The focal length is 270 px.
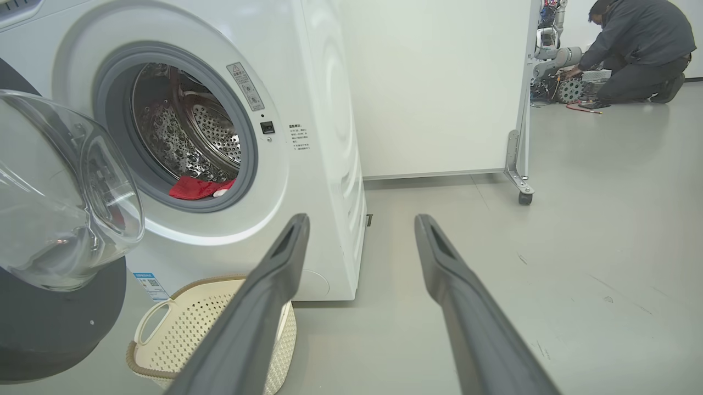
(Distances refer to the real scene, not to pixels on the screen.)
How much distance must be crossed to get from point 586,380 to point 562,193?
0.78m

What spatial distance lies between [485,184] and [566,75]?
1.57 meters

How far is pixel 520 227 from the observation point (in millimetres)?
903

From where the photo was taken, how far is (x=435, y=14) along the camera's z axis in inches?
32.23

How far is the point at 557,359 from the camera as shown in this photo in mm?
535

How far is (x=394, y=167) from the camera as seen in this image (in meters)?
1.15

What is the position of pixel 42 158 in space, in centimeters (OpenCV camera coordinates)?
(-38.4, -7.3, 32.7)

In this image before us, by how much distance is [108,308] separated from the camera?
0.41 meters

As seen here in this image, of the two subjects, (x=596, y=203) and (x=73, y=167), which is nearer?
(x=73, y=167)

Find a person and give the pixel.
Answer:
(637,49)

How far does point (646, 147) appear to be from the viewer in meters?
1.28

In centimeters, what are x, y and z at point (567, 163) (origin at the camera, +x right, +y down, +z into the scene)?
(100.8, -25.2, 124.9)

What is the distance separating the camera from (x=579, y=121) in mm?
1718

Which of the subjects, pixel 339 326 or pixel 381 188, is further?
pixel 381 188

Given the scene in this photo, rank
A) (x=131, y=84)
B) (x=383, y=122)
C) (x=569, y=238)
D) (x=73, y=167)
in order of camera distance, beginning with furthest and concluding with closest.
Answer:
(x=383, y=122) → (x=569, y=238) → (x=131, y=84) → (x=73, y=167)

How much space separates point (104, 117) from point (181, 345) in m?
0.49

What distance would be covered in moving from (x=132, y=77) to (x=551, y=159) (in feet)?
5.24

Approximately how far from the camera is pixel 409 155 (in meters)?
1.11
